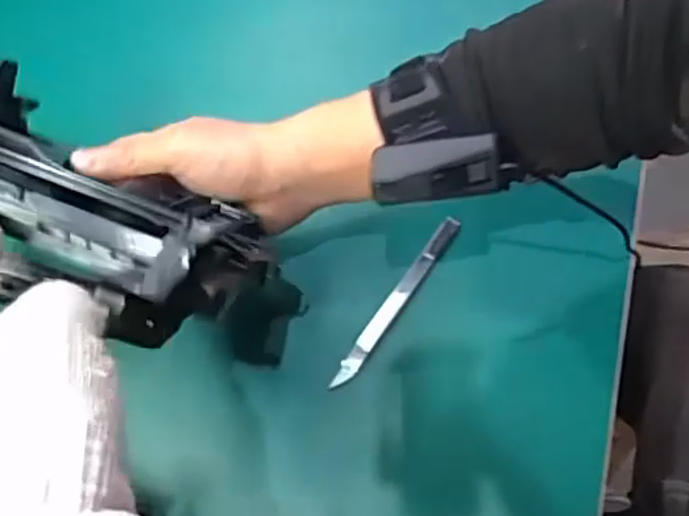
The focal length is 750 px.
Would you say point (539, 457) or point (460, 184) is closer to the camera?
point (460, 184)

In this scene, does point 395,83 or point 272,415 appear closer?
point 395,83

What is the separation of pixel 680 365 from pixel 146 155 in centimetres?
44.2

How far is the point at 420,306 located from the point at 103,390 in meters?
0.286

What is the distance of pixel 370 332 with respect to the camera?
1.651ft

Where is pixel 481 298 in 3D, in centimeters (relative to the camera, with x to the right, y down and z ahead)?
(9.5, 2.8, 51.2)

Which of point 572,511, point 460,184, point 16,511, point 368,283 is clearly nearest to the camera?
point 16,511

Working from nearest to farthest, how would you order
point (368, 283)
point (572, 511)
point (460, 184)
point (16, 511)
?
point (16, 511), point (460, 184), point (572, 511), point (368, 283)

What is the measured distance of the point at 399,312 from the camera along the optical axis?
0.507 meters

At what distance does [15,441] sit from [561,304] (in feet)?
1.202

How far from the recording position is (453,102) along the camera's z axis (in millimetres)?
413

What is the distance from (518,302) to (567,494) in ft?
0.433

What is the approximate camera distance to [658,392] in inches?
22.90

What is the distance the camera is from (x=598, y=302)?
1.657 feet

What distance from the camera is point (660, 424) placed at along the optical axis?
573mm

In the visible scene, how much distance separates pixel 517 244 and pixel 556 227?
32 millimetres

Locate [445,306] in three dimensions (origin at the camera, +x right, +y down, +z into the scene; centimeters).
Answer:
(7.0, 3.3, 51.0)

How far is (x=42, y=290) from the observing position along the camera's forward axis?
0.284m

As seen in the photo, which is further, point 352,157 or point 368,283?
point 368,283

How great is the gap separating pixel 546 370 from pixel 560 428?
40mm

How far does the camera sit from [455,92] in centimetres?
41.3

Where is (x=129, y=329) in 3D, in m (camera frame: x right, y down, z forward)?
(-0.106, 0.036, 0.378)

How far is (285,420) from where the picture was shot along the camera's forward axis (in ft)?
1.642
